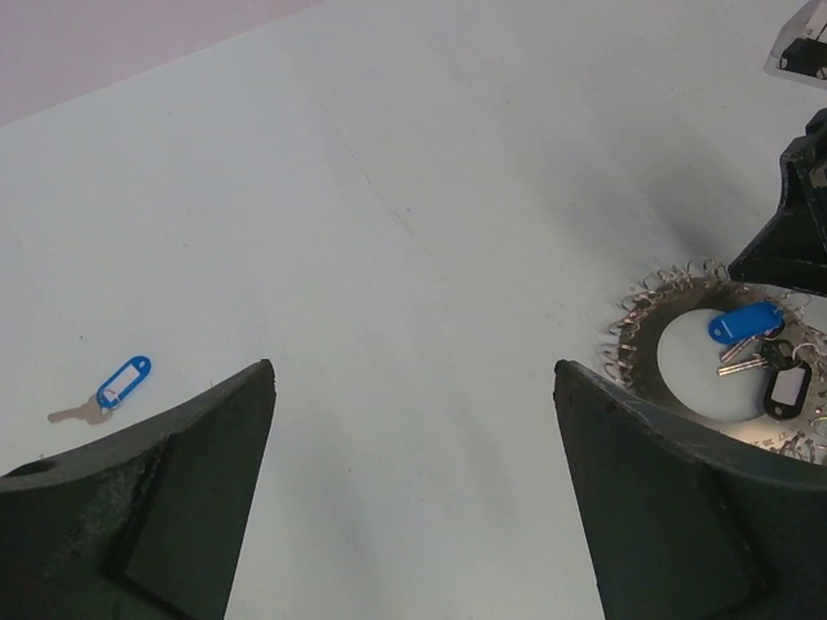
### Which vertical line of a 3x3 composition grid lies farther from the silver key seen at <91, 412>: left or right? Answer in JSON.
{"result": "right"}

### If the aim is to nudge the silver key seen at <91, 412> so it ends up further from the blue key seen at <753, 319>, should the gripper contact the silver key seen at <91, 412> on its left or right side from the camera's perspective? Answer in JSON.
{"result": "right"}

